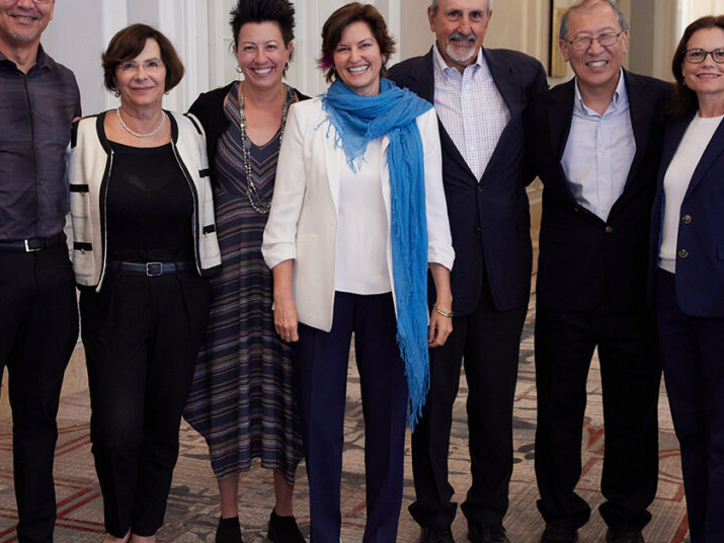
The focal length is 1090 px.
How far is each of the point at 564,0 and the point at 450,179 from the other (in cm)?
973

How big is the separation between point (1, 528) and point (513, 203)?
1.96 m

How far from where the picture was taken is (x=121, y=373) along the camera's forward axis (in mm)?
3011

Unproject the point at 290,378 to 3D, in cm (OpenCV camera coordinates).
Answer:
(-21, 32, 324)

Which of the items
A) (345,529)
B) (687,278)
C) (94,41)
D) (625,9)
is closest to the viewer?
(687,278)

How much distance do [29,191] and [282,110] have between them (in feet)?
2.56

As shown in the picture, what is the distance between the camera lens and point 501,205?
317cm

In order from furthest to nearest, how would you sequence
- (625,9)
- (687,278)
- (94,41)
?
1. (625,9)
2. (94,41)
3. (687,278)

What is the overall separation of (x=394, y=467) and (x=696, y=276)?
97 centimetres

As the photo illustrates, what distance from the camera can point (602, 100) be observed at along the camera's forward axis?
3148 millimetres

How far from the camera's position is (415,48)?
8359 mm

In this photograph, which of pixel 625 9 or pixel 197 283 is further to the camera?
pixel 625 9

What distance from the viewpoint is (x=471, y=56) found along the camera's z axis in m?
3.18

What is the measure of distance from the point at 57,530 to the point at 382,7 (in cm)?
512

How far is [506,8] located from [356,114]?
7.93m

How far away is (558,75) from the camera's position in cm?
1208

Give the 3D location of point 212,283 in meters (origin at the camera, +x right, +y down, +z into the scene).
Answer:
(-0.44, 0.03, 3.16)

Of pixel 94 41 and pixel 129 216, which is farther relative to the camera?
pixel 94 41

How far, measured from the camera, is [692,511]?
122 inches

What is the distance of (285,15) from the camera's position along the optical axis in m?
3.11

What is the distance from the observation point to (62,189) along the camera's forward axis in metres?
2.95

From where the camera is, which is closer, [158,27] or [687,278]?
[687,278]

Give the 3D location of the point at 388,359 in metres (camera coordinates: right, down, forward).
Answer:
(0.07, 0.25, 3.06)
